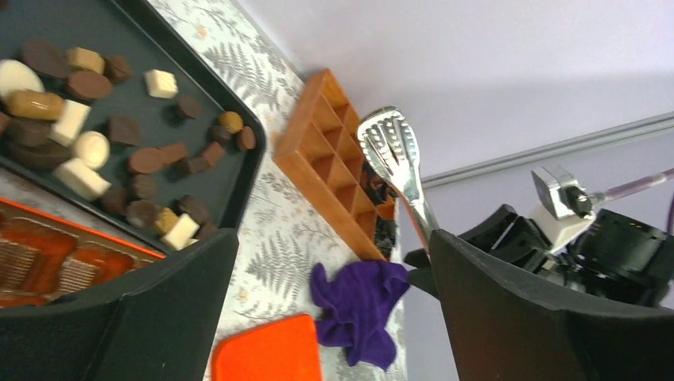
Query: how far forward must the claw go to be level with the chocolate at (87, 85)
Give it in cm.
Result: 19 cm
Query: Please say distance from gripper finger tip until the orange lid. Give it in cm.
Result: 34 cm
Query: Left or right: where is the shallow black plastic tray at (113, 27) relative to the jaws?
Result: left
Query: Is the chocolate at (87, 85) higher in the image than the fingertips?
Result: yes
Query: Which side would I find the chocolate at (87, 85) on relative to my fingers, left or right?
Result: left
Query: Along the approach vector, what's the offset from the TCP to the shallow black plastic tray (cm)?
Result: 28 cm
